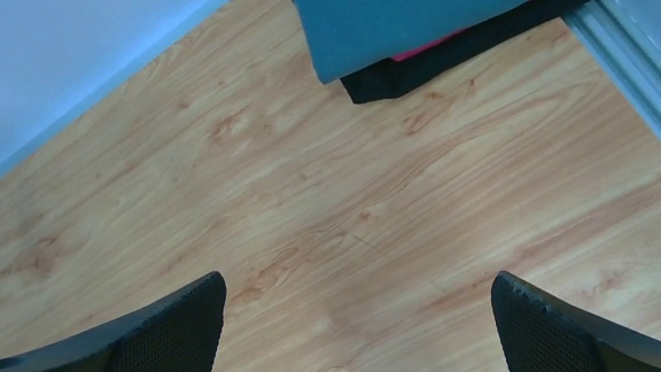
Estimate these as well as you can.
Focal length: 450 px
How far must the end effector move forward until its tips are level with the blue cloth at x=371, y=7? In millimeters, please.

320 millimeters

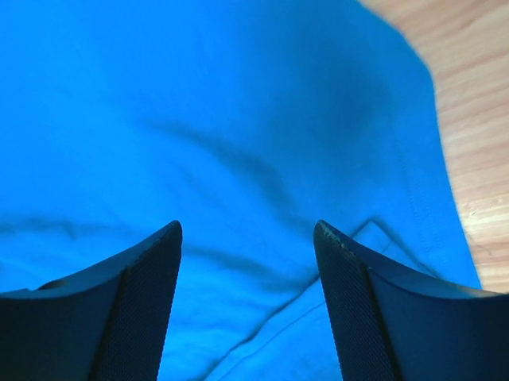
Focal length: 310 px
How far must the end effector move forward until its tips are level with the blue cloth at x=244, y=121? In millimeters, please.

64 millimeters

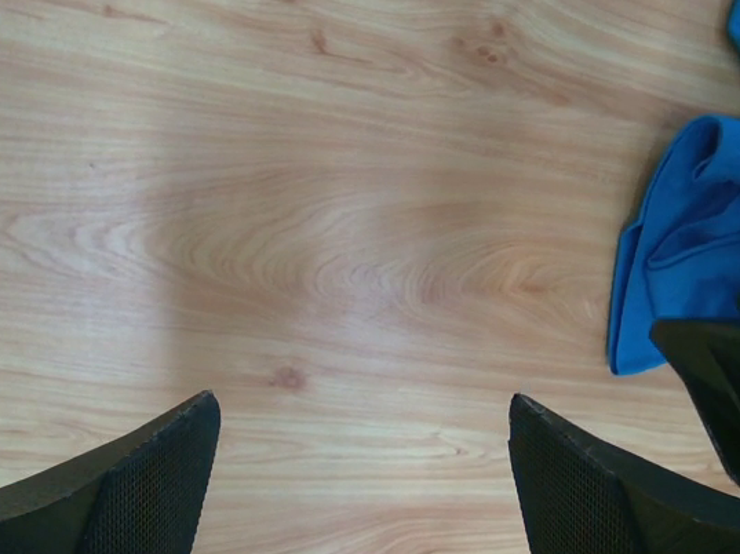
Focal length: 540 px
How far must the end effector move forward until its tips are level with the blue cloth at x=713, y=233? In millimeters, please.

132 millimeters

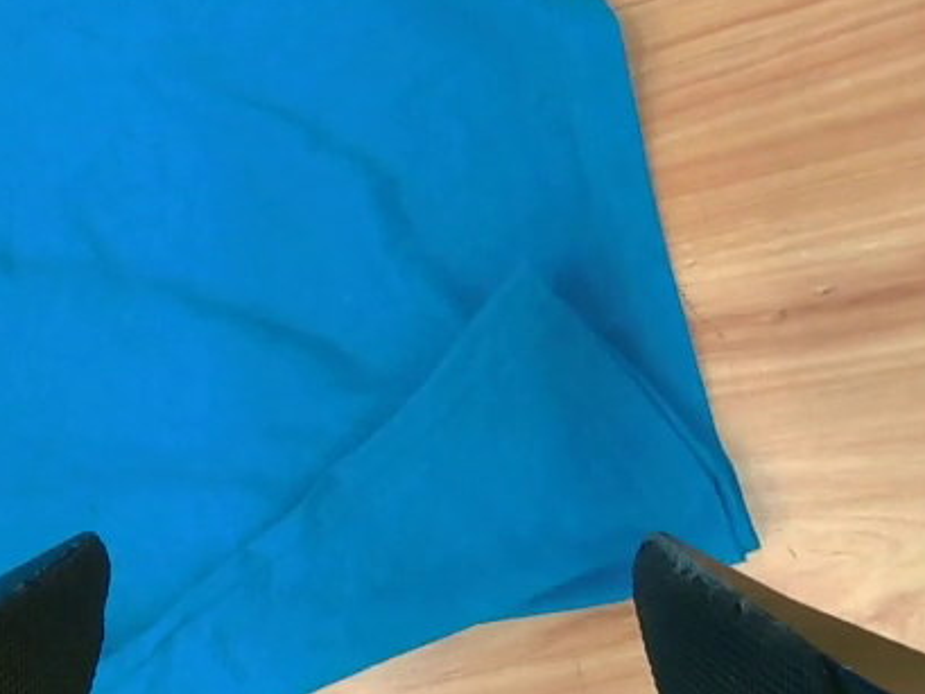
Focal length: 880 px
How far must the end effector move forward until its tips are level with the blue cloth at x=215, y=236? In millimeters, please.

198 millimeters

